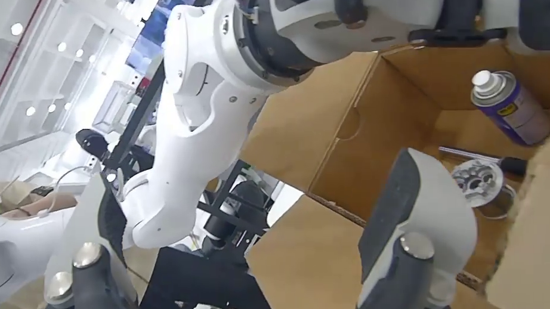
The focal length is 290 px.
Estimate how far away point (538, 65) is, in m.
0.263
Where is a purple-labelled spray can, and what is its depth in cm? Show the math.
Position in the image: (497, 93)
Endpoints: (494, 122), (526, 90)
Size in the image = √((526 − 494)² + (122 − 90)²) = 45 px
True size ≈ 4.1 cm
Depth = focal length × true size ÷ size in the image = 290 × 4.1 ÷ 45 = 26.4 cm
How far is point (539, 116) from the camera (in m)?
0.276
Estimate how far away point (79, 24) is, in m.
4.965
